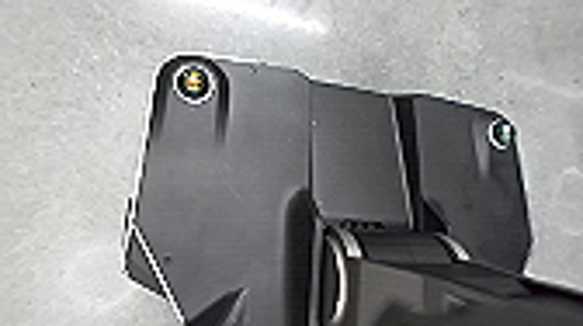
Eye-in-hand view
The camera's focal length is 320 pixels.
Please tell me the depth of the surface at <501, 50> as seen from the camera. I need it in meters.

It's roughly 1.026 m from the lens.

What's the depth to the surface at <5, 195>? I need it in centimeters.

The depth is 61.4 cm.

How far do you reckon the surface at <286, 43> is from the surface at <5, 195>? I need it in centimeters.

About 69.1 cm, straight-line.

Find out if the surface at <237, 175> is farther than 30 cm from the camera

yes

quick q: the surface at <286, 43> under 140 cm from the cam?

yes

